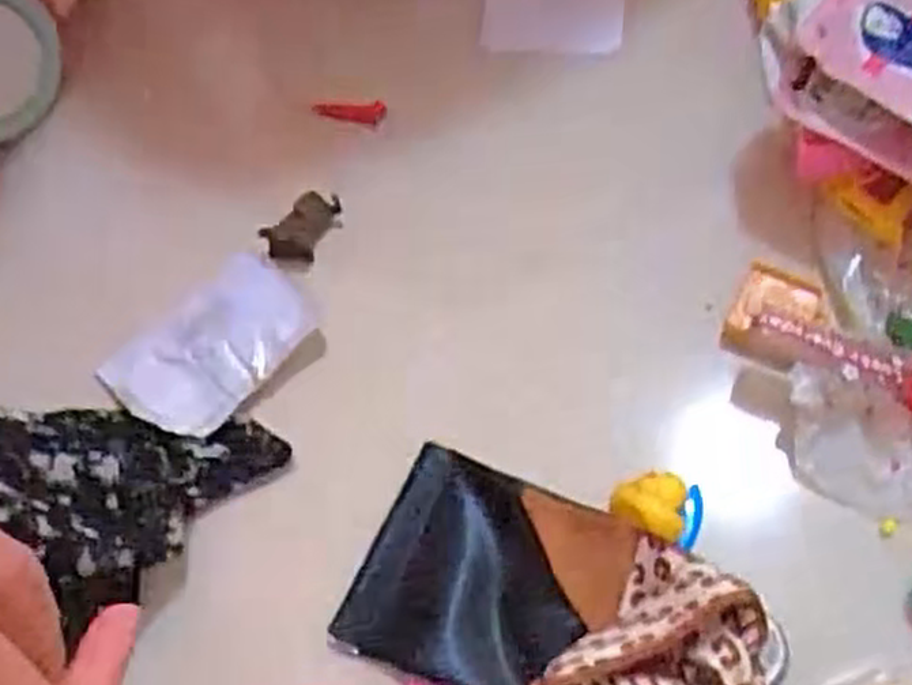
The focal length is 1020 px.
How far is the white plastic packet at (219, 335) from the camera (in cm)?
49.6
